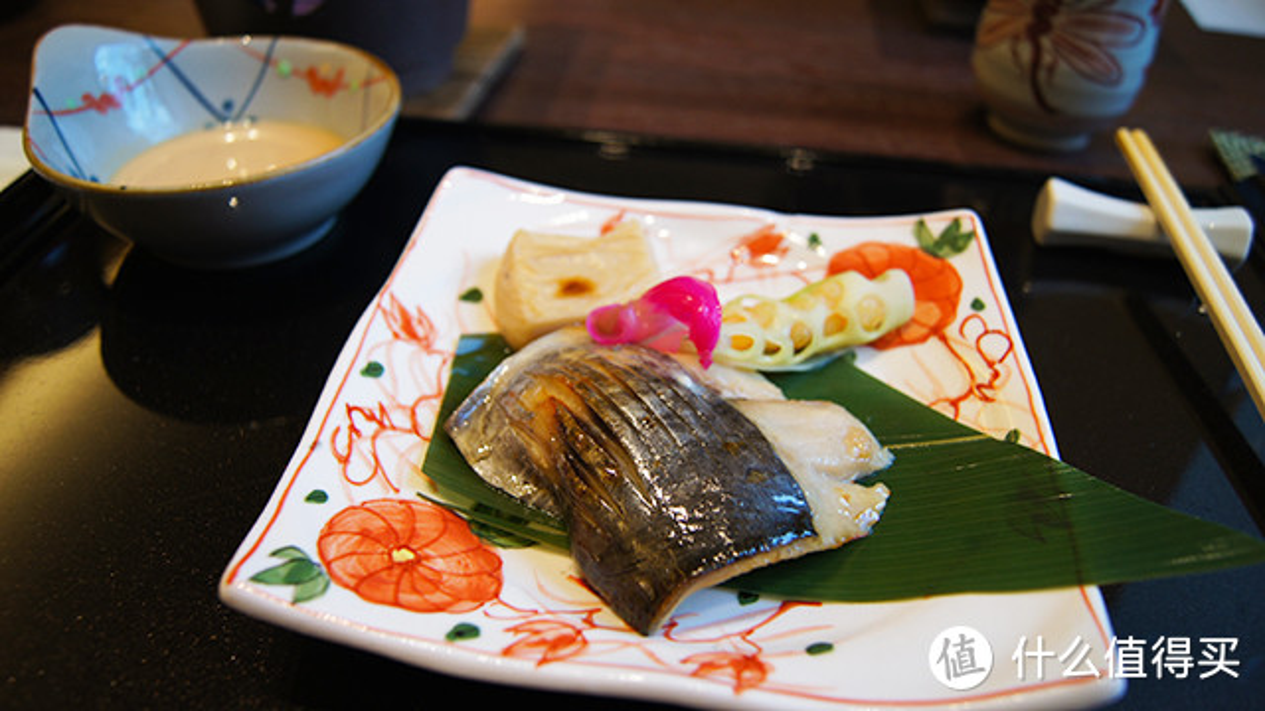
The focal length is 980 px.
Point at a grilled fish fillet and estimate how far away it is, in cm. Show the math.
Pixel: (667, 467)
Endpoints: (449, 419), (876, 514)
Apparent span = √((876 - 449)² + (514 - 419)²) = 437 px
Actual span ≈ 10.0 cm
Depth = focal length · actual span / apparent span = 980 · 10.0 / 437 = 22.4 cm
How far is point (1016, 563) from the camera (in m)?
0.213
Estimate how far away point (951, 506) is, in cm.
23.1
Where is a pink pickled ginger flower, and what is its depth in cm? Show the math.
Pixel: (663, 318)
Endpoints: (586, 326), (720, 313)
Apparent span = √((720 - 586)² + (326 - 313)²) = 135 px
Actual span ≈ 3.5 cm
Depth = focal length · actual span / apparent span = 980 · 3.5 / 135 = 25.4 cm
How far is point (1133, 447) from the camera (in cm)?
26.7
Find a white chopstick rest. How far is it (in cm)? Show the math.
Pixel: (1127, 224)
Endpoints: (1032, 212), (1252, 236)
Apparent span = √((1252 - 1032)² + (236 - 212)²) = 221 px
Actual span ≈ 7.4 cm
Depth = focal length · actual span / apparent span = 980 · 7.4 / 221 = 32.8 cm
